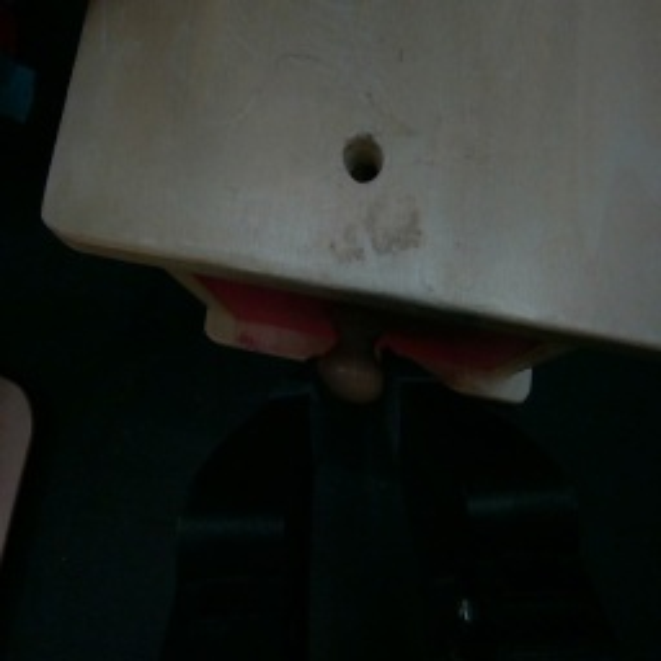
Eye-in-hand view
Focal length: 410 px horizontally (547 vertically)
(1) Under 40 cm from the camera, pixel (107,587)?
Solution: Yes
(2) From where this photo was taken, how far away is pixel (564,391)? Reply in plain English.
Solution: It's about 18.9 cm away.
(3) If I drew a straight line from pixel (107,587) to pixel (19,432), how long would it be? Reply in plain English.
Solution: Around 7.1 cm.
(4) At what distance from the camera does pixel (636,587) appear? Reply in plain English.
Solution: Looks like 17.4 cm.
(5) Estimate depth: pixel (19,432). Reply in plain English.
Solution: Estimated at 19.6 cm.
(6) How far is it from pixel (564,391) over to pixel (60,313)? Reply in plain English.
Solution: About 25.7 cm, straight-line.
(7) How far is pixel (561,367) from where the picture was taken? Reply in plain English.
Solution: 19.1 cm, roughly.
